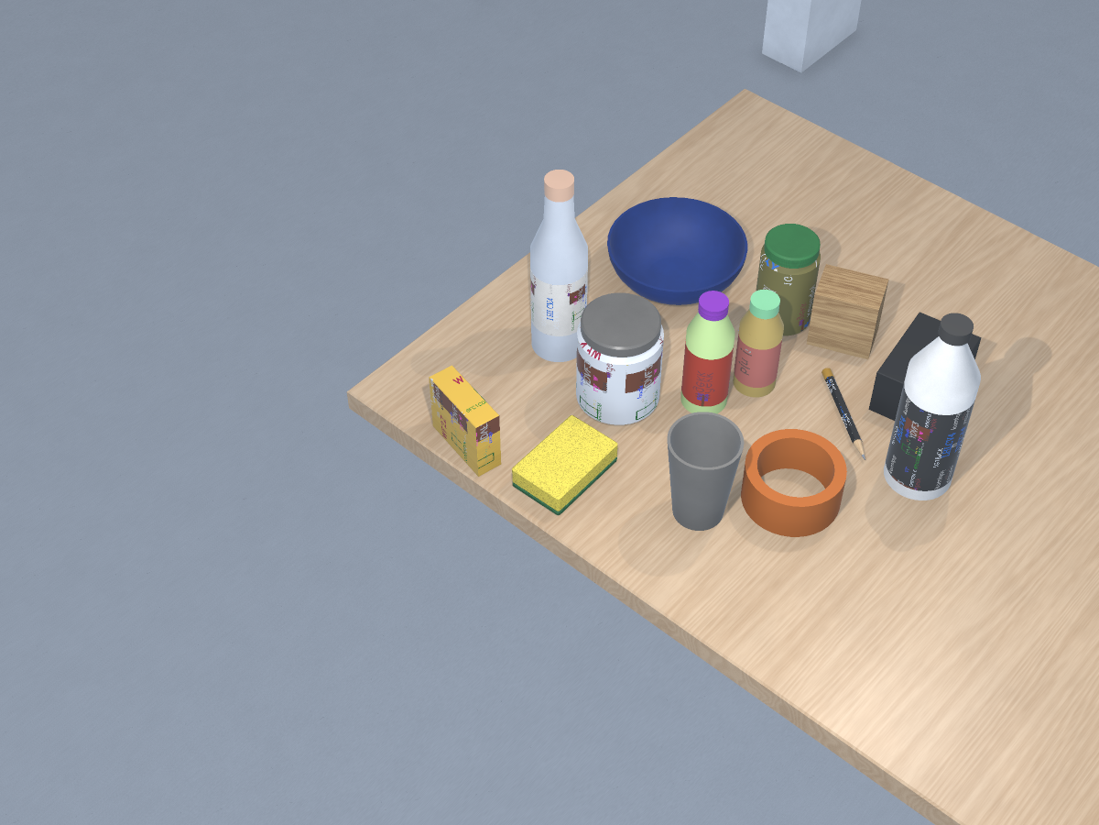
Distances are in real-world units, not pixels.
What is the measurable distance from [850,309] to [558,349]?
313 millimetres

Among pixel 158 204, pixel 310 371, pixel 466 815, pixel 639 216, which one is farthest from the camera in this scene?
pixel 158 204

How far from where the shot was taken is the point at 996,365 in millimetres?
1731

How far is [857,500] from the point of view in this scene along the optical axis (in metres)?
1.607

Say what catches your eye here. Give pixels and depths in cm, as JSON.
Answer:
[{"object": "jar", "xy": [619, 358], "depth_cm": 159.9}]

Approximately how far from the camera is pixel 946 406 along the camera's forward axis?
150.2 cm

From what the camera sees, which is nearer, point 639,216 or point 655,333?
point 655,333

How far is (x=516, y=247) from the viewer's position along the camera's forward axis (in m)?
3.004

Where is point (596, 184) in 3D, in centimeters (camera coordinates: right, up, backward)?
(9.2, 44.4, -312.5)

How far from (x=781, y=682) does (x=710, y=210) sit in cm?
60.1

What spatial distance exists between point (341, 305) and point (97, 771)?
979 millimetres

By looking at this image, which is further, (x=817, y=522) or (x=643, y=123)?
(x=643, y=123)

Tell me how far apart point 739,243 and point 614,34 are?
1770 mm

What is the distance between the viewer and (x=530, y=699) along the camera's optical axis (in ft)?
7.716

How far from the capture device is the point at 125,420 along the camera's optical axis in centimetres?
271.9

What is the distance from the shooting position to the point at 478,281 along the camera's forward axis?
2.943 metres

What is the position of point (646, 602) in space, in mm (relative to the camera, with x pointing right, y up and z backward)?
(92, -181, -1527)

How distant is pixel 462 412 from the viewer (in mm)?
1584
